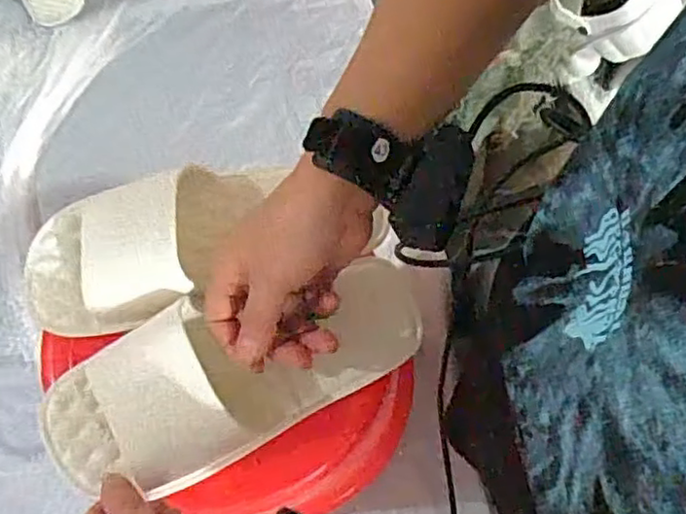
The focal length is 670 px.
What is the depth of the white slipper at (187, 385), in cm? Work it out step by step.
Edges: (57, 468), (398, 271)
Physical size across the view: about 25.6 cm
Size in pixels = sqrt((398 - 57)^2 + (468 - 271)^2) = 394 px
Distance from the camera = focal length * physical size / size in pixels = 670 * 25.6 / 394 = 43.5 cm
